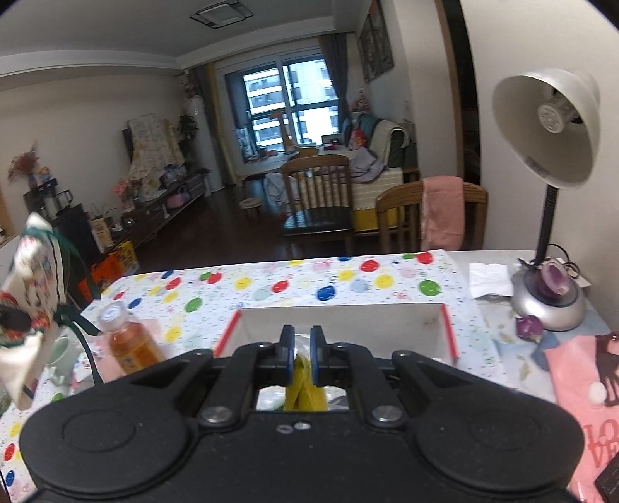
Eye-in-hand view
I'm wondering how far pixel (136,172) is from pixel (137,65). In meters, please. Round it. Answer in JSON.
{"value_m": 1.5}
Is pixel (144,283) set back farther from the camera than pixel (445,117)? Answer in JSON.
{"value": false}
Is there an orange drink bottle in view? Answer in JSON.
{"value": true}
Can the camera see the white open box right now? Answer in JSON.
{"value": true}
